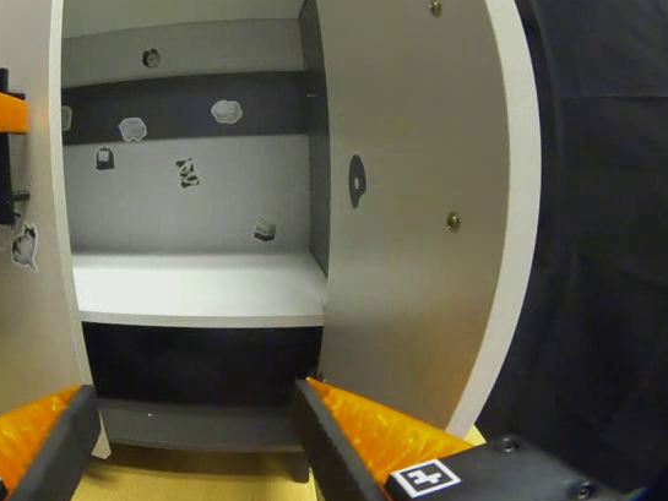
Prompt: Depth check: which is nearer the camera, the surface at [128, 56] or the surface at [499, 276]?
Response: surface at [499, 276]

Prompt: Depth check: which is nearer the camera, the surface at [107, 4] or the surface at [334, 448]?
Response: surface at [334, 448]

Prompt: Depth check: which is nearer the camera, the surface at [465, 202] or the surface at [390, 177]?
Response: surface at [465, 202]

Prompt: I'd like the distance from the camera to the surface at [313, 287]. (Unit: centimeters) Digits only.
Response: 48.7

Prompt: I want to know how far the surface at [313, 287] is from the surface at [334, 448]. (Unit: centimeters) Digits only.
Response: 37.9

